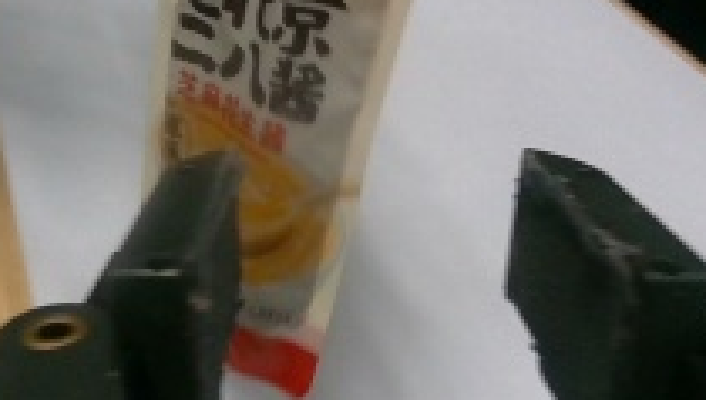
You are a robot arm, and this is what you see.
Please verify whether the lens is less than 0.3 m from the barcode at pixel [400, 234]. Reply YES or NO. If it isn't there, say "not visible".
not visible

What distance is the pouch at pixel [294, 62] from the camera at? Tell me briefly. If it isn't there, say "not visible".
0.181 m or so.

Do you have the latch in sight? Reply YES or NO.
NO

